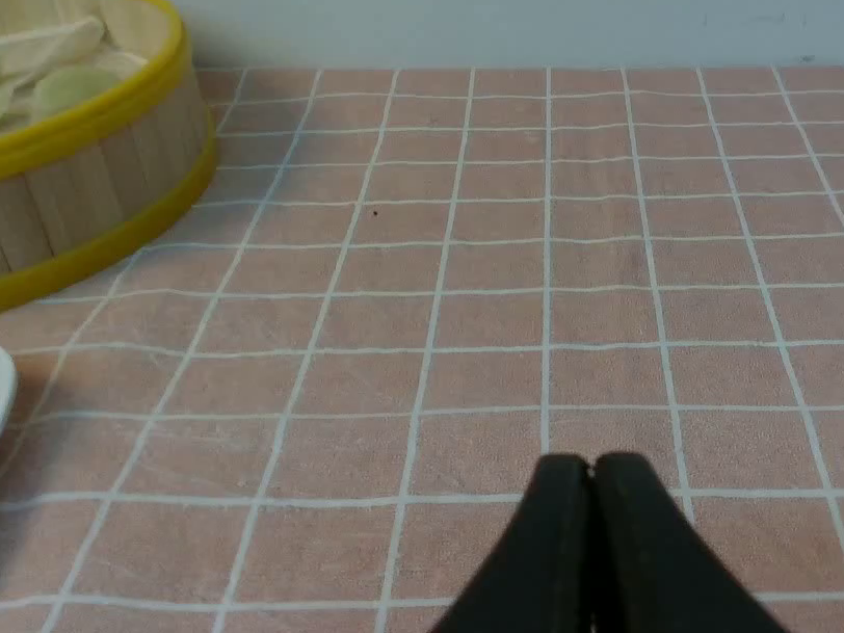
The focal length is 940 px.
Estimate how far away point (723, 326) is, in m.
0.390
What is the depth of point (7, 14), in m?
0.568
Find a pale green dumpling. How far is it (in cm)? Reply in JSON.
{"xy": [71, 84], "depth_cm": 52.2}
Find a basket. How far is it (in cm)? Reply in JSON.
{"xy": [16, 212], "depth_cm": 39.7}
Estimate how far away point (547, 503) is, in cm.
10.0
